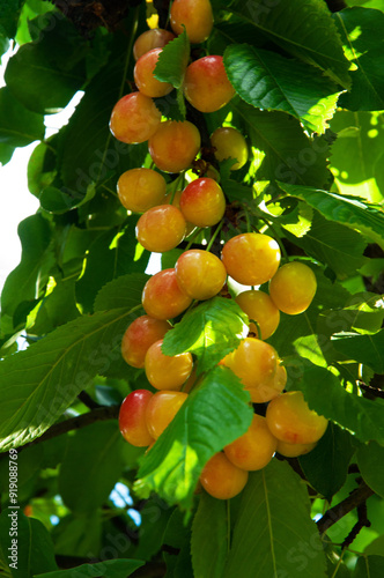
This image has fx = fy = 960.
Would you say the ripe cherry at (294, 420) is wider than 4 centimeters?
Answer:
no
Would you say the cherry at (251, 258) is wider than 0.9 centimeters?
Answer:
yes
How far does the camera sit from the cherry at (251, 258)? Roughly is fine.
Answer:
36 centimeters
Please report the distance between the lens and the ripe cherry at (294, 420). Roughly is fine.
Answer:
35 centimeters
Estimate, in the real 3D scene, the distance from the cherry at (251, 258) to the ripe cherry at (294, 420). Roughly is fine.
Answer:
6 centimeters
